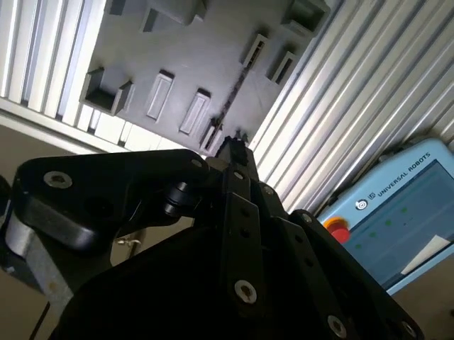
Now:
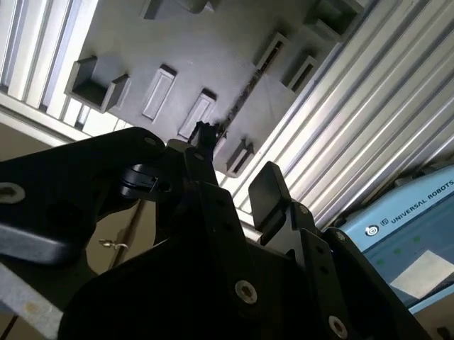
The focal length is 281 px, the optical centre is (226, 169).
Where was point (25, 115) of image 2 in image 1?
[44, 124]
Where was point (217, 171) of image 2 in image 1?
hidden
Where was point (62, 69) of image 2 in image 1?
[74, 81]
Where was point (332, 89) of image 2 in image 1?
[313, 79]
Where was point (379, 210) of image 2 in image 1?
[366, 186]
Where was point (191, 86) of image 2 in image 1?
[187, 86]
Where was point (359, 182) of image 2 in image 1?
[346, 162]
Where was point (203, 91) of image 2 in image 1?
[198, 90]
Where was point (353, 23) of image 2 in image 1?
[322, 20]
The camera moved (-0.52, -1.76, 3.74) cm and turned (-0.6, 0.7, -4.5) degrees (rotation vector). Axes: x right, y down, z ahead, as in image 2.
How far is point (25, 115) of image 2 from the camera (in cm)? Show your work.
In image 1: (44, 124)
Lens distortion: small
Without the rotation = (44, 124) rotated by (0.6, -0.7, 4.5) degrees = (43, 106)
Shift in x = 43 - 25 = 18 px
Pixels from centre = 43 - 226 = -183 px
Depth = (focal length × move right - pixels from centre × move ahead) / shift = (281 × (-0.52) - (-183) × 3.74) / 18 = (-146.12 - (-684.42)) / 18 = 538.3 / 18 = 29.9 cm
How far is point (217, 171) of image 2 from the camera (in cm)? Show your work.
In image 1: hidden, so can't triangulate
Estimated depth ≈ 34.4 cm
